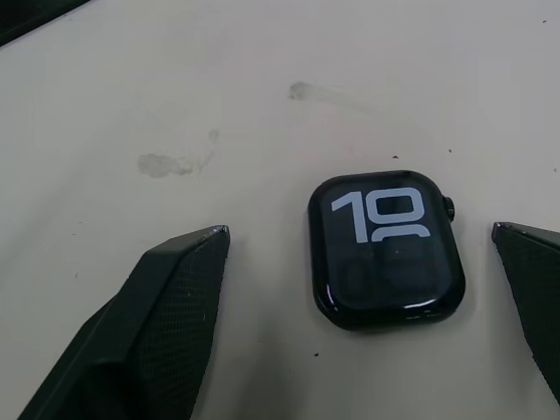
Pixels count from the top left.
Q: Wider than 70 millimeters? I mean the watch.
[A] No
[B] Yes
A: [A]
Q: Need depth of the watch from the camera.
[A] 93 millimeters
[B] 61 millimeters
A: [A]
